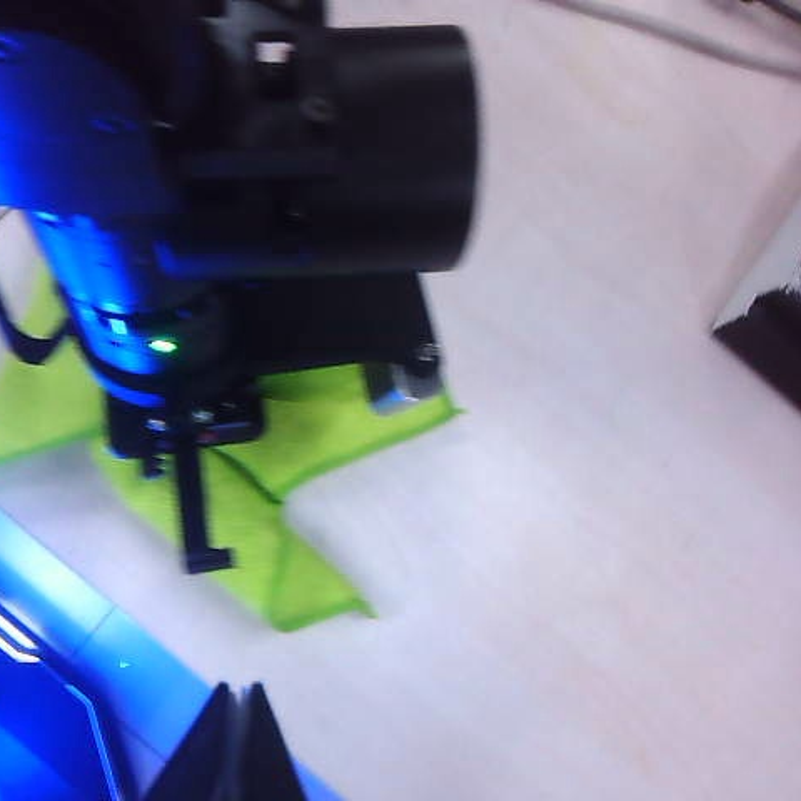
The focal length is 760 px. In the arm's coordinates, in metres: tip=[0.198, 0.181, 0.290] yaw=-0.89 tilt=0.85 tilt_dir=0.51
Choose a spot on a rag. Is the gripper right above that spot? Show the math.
Rag: at (307, 576)
Spot straight below the gripper: (181, 635)
Offset right in the image ≈ 0.056 m
Offset up in the image ≈ 0.028 m
Image right, in the arm's axes = (cos(yaw), sin(yaw)) = (cos(-0.89), sin(-0.89)) = (0.629, -0.777)
Image up, in the arm's axes = (-sin(yaw), cos(yaw)) = (0.777, 0.629)
Move = offset right * image right + offset up * image up = 0.056 * (0.629, -0.777) + 0.028 * (0.777, 0.629) = (0.057, -0.026) m
Target = tip + move = (0.198, 0.181) + (0.057, -0.026) = (0.255, 0.155) m
Length of the move = sqrt(0.057^2 + (-0.026)^2) = 0.063 m
Lined up (within 0.02 m)? 0.063 >= 0.02, so no
